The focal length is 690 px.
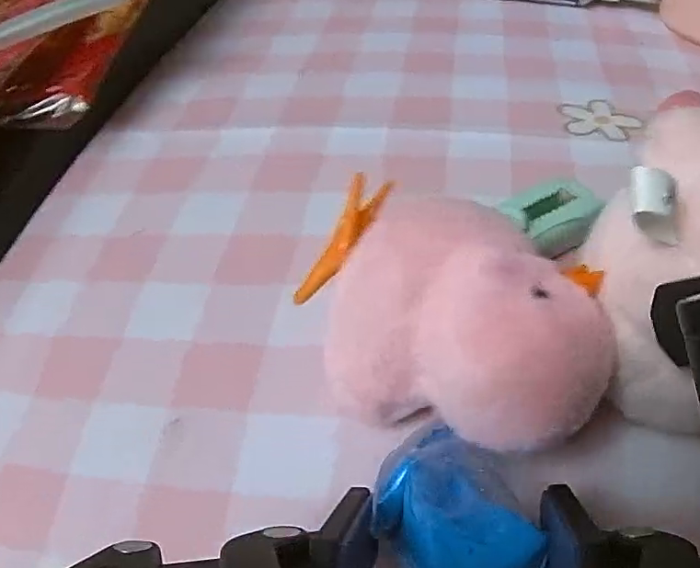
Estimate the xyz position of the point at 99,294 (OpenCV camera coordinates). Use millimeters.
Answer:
(-93, 3, 242)

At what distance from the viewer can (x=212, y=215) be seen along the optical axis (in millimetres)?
268

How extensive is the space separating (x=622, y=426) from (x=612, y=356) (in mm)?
43

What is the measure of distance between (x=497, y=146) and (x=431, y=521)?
0.199 meters

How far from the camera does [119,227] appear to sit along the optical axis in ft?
0.887

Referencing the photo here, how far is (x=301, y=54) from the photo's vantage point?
368 mm

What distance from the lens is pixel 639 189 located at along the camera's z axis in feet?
0.423

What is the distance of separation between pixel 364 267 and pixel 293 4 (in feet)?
1.031

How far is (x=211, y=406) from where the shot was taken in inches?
7.95

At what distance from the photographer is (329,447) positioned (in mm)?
188

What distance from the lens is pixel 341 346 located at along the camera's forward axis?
0.580 ft

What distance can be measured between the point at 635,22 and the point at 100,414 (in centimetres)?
37.3

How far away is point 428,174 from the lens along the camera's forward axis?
0.905 feet

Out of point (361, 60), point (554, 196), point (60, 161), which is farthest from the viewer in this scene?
point (361, 60)

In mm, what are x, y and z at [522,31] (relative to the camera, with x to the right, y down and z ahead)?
(96, -149, 373)

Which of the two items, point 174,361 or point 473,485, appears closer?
point 473,485

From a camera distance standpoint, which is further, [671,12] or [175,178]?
[671,12]

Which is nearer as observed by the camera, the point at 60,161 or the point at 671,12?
the point at 60,161

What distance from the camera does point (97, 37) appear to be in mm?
315

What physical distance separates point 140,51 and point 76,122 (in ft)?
0.216

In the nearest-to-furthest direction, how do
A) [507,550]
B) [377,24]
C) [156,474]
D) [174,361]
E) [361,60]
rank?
1. [507,550]
2. [156,474]
3. [174,361]
4. [361,60]
5. [377,24]

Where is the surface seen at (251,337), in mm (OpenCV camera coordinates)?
(-32, 17, 220)
